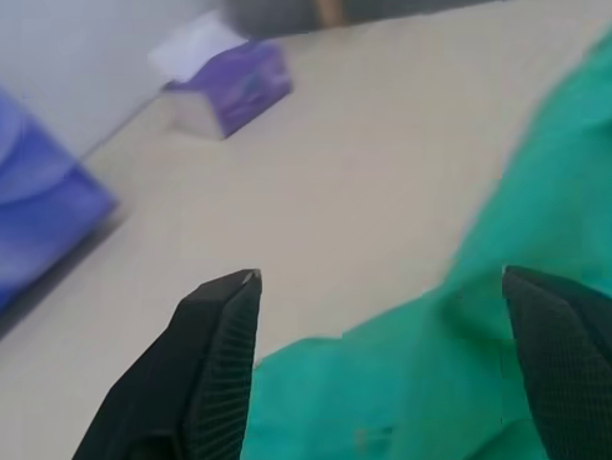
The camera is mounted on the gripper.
How far does the spot at x=123, y=226 sit from the spot at x=43, y=144 (millimetres)?

97 mm

Which of the two, the spot at x=239, y=436 or the spot at x=43, y=144, is further from the camera?

the spot at x=43, y=144

Please report the distance between the lens and the spot at x=197, y=436. I need it in millimetres.

64 mm

